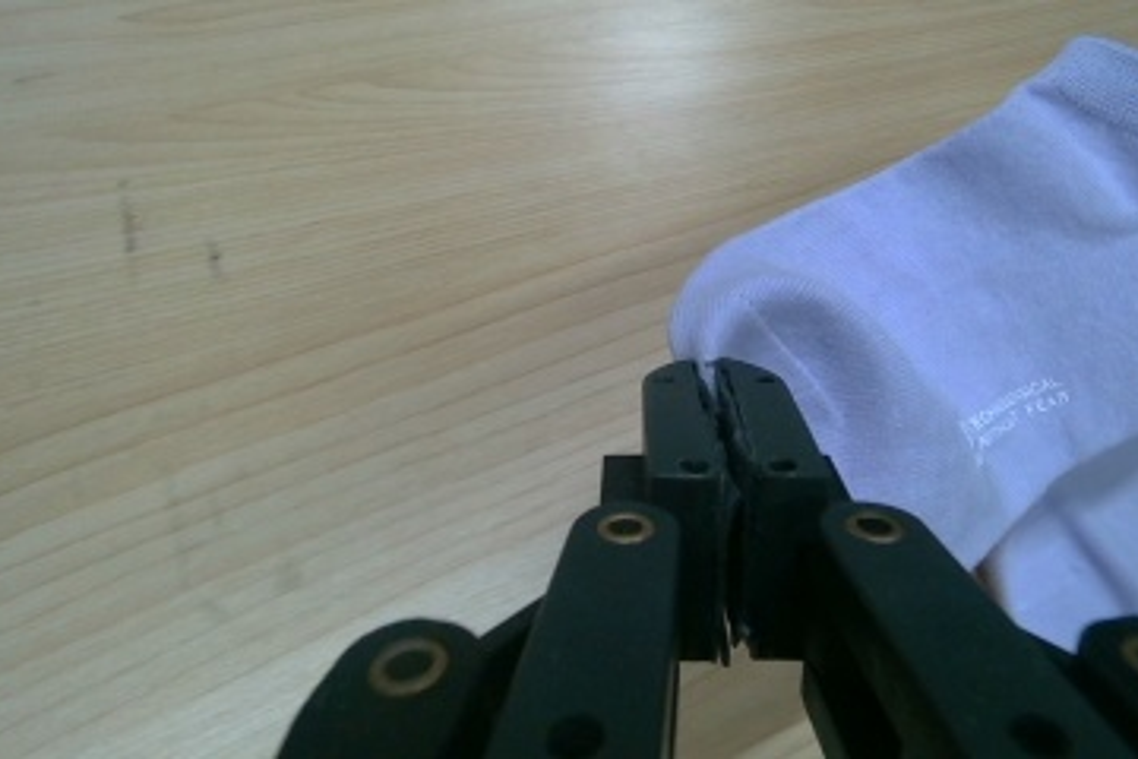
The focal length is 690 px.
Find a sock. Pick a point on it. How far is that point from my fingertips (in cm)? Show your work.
Where the fingertips would meet: pixel (694, 425), depth ≈ 11.4 cm
Sock: pixel (1006, 308), depth ≈ 16.2 cm
Forward = object depth - fingertip depth = 16.2 - 11.4 = 4.8 cm
Right of the fingertips ≈ 7.8 cm
Down from the fingertips ≈ -2.4 cm
Total distance = sqrt(forward^2 + right^2 + down^2) = sqrt(4.8^2 + 7.8^2 + (-2.4)^2) = 9.5 cm
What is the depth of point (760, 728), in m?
0.159
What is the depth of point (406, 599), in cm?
16.2
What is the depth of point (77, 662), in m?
0.146
